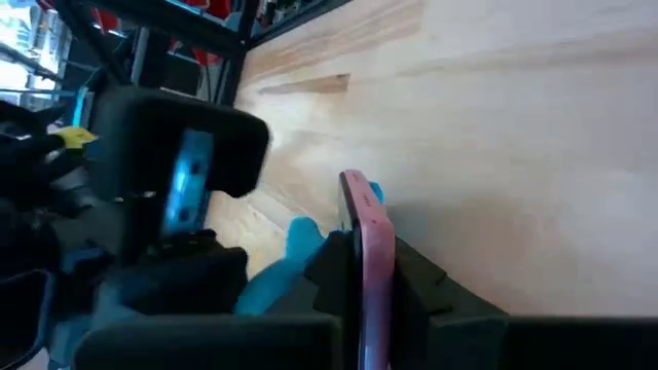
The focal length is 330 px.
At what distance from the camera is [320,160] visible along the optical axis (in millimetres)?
279

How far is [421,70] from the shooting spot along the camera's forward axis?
198mm

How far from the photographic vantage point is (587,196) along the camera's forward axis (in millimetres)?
114

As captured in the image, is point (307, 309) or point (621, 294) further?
point (621, 294)

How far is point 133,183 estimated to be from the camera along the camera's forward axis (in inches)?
4.20

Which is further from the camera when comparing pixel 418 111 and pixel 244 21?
pixel 244 21

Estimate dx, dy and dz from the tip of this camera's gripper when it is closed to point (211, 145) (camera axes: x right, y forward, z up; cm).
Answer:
(-5.4, 1.2, 3.5)

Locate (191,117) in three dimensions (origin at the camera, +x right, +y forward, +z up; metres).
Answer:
(-0.048, 0.113, 0.024)

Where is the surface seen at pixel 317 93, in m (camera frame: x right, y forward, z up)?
(-0.014, 0.311, 0.089)

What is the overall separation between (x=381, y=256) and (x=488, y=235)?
0.08 metres

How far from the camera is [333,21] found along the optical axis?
31.2cm

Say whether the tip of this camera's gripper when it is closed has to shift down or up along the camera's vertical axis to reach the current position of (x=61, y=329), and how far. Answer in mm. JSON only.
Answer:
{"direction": "down", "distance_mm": 41}

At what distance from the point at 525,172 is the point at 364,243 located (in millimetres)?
90

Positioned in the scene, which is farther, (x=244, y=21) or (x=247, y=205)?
(x=244, y=21)

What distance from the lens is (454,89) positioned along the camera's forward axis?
17.3 centimetres

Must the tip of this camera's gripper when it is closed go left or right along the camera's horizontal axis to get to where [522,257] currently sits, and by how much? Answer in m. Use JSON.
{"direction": "right", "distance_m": 0.064}

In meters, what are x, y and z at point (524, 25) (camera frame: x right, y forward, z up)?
(0.086, 0.146, 0.072)

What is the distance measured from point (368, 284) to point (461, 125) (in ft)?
0.38

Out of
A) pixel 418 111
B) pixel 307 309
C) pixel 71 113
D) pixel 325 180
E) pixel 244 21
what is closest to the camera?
pixel 307 309

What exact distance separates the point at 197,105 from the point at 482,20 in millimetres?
145

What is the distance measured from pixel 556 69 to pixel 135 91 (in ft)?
0.51

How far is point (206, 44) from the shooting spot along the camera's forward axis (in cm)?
50.5

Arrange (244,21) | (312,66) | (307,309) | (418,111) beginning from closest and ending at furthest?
(307,309) → (418,111) → (312,66) → (244,21)

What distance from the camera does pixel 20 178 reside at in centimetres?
16.5

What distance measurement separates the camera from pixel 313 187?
0.28 meters

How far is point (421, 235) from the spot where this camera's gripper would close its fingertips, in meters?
0.07

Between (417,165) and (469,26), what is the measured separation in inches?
3.06
